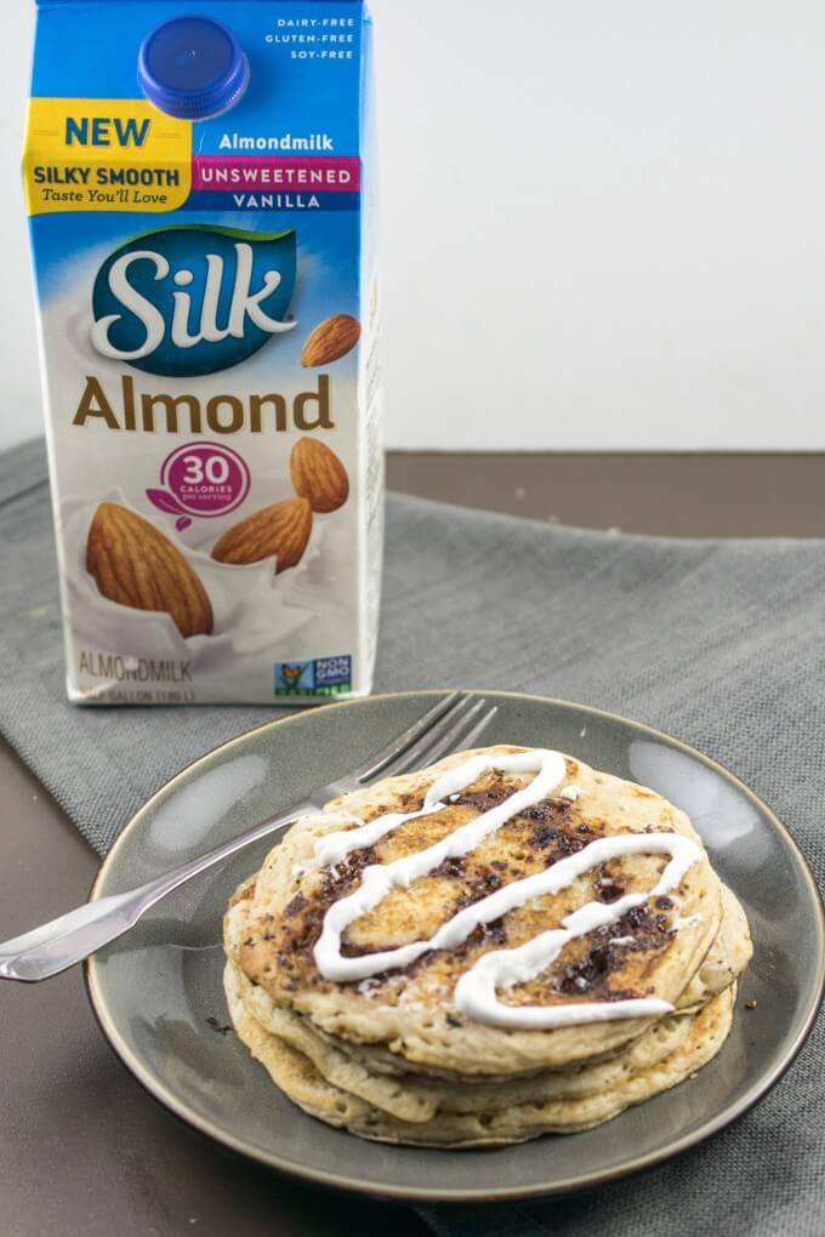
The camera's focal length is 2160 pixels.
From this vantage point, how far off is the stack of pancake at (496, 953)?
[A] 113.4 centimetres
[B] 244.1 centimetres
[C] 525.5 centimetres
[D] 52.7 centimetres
D
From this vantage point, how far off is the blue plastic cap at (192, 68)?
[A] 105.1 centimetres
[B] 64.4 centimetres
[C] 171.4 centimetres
B
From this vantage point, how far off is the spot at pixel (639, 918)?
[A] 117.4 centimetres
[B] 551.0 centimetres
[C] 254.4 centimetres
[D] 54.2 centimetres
D
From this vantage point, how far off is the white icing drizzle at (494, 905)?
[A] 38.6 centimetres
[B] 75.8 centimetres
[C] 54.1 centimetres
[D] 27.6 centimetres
C
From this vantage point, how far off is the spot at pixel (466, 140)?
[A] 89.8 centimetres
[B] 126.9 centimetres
A
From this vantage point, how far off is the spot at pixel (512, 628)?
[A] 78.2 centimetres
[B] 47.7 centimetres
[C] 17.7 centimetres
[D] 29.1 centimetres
A
